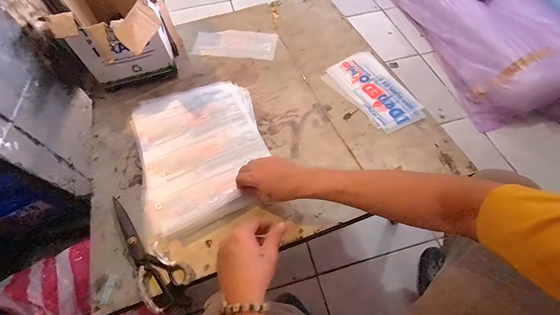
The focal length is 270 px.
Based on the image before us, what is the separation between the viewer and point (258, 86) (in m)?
0.72

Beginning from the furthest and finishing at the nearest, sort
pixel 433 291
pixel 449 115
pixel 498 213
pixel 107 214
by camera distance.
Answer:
pixel 449 115 > pixel 107 214 > pixel 433 291 > pixel 498 213

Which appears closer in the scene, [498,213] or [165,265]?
[498,213]

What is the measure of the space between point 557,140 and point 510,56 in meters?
0.38

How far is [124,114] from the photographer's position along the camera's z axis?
663mm

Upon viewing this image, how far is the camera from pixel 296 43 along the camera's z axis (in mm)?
788

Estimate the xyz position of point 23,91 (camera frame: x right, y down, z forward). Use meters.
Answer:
(-0.525, -0.134, 0.548)

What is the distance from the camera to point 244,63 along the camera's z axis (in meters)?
0.76

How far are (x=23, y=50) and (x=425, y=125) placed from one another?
889 millimetres

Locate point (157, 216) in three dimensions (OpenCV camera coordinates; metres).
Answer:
(-0.238, 0.114, 0.519)

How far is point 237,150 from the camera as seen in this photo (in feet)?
1.93

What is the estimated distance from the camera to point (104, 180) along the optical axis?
55.9cm

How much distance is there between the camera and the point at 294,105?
2.248 ft

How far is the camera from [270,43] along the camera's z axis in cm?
79.2

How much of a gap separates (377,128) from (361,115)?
5.3cm

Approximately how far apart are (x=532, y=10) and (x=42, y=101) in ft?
6.21

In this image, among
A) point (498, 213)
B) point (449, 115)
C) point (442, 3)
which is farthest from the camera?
point (442, 3)

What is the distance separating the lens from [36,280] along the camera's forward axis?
685 mm

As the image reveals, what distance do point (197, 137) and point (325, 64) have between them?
402 millimetres

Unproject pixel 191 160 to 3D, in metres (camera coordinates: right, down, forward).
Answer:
(-0.193, 0.006, 0.580)

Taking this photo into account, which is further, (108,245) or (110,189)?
(110,189)

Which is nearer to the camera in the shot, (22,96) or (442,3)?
(22,96)

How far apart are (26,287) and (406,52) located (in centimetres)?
176.2
